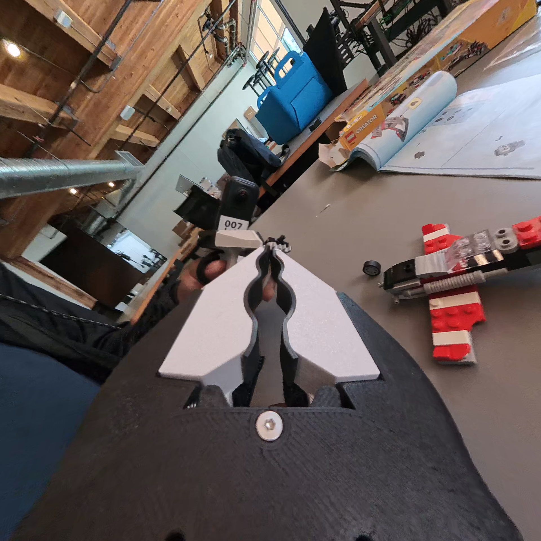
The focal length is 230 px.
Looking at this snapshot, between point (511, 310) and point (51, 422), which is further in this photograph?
point (51, 422)

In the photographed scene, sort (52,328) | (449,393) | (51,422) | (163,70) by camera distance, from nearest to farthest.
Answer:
(449,393) < (51,422) < (52,328) < (163,70)

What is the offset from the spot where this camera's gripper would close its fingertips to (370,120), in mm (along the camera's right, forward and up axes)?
(174, 238, 243)

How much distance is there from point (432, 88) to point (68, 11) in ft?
13.636

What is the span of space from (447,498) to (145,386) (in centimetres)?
7.0

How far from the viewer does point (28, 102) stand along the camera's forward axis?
2.912 metres

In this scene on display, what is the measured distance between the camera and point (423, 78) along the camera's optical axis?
1.144 ft

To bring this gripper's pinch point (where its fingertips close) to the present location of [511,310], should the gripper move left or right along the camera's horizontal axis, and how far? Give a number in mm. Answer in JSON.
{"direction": "right", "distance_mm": 129}

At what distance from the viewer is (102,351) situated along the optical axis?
0.311 meters

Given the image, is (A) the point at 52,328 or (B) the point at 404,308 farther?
(A) the point at 52,328

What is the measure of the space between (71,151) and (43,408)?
523.4cm

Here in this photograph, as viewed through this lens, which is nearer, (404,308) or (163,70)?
(404,308)

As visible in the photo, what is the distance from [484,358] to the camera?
116 mm

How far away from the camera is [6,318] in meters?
0.239

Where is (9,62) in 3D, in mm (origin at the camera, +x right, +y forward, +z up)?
(-3047, 2652, 2424)

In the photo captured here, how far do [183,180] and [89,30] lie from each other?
1.929 metres

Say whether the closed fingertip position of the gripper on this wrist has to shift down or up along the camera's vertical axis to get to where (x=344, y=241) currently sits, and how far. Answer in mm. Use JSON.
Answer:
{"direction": "up", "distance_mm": 21}

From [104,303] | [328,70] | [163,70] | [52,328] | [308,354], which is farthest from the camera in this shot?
[163,70]

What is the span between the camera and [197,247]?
9.123 ft

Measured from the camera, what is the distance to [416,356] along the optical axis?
138 mm

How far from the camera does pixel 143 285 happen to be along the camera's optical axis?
8.096ft

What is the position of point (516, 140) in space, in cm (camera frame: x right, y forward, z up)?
(20.3, 18.8, 10.7)

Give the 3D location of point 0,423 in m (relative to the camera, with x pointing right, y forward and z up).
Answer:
(-0.209, 0.176, -0.119)

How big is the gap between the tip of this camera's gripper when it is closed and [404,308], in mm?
108

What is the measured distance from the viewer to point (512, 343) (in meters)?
0.112

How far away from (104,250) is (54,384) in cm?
230.0

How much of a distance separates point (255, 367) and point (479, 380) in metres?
0.115
